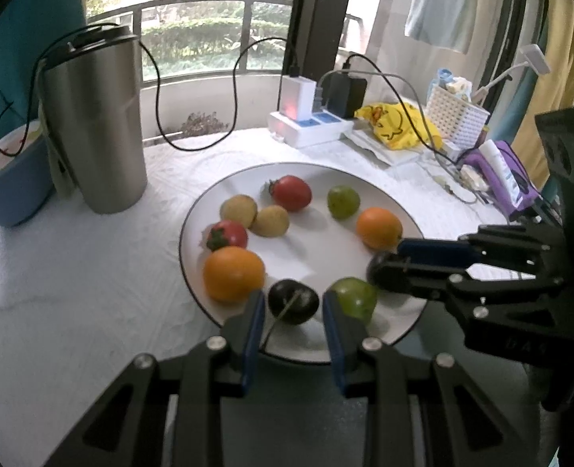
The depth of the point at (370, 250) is 0.189 meters.
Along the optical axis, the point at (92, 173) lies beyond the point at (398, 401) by 0.103 meters.
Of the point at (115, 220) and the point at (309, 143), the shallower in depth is the point at (115, 220).
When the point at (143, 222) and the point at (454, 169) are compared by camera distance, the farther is the point at (454, 169).
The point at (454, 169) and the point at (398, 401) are 0.393 meters apart.
